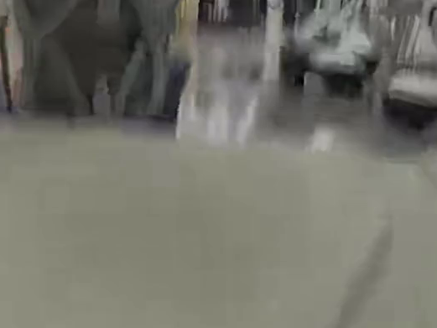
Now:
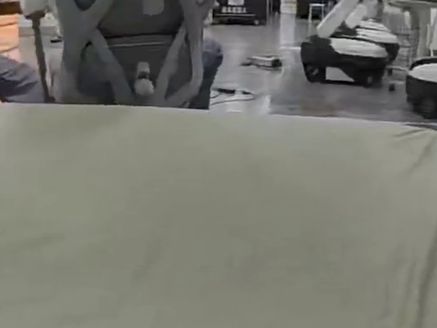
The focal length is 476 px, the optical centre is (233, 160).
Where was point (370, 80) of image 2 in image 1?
[348, 90]
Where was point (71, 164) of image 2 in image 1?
[11, 187]
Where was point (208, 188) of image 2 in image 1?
[137, 219]
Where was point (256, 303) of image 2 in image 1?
out of view
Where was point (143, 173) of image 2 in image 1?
[76, 200]
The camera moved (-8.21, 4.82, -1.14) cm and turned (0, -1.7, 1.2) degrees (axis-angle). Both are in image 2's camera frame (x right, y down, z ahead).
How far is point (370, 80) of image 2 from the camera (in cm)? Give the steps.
Match in image 1: (348, 90)
Lens distortion: too large to triangulate
Depth: about 371.5 cm
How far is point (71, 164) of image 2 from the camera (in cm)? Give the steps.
Match in image 1: (11, 187)
Lens distortion: too large to triangulate
Depth: about 79.1 cm
